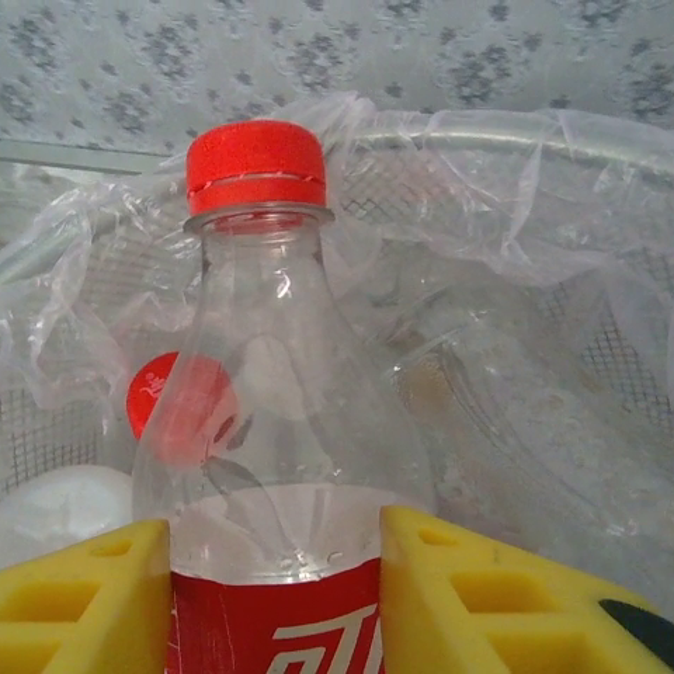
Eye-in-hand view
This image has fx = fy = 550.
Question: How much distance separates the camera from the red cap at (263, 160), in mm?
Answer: Roughly 90 millimeters

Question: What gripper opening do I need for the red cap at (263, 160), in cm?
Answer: Roughly 1.3 centimeters

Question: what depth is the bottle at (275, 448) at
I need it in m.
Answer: Roughly 0.083 meters

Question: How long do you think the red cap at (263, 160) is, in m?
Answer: Roughly 0.023 meters

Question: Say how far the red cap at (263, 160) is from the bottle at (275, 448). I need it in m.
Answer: Roughly 0.046 meters

